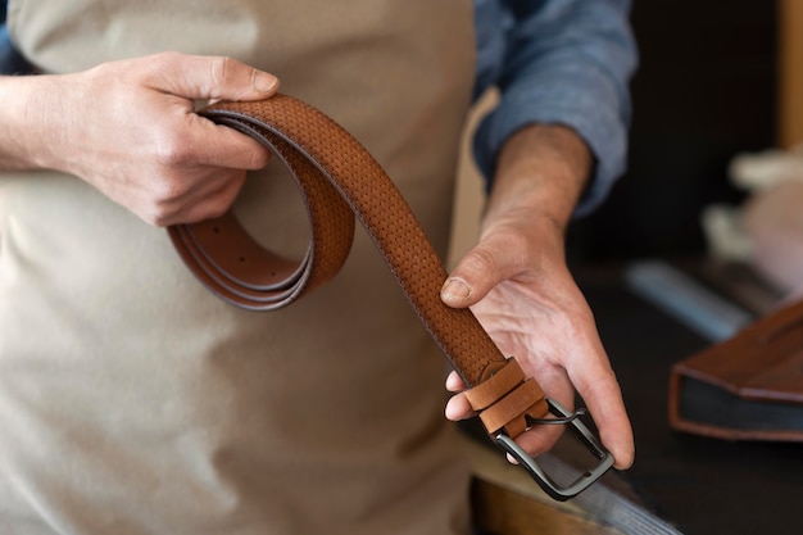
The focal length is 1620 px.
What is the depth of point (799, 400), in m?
1.163
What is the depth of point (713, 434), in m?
1.196
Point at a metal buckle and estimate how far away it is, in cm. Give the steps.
Position in the image: (543, 475)
Edges: (497, 438), (609, 467)
Size in pixels = sqrt((609 - 497)^2 + (467 - 438)^2) = 116 px
Physical size: about 7.0 cm
Depth = focal length * physical size / size in pixels = 1620 * 7.0 / 116 = 97.8 cm
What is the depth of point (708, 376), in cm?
120.9
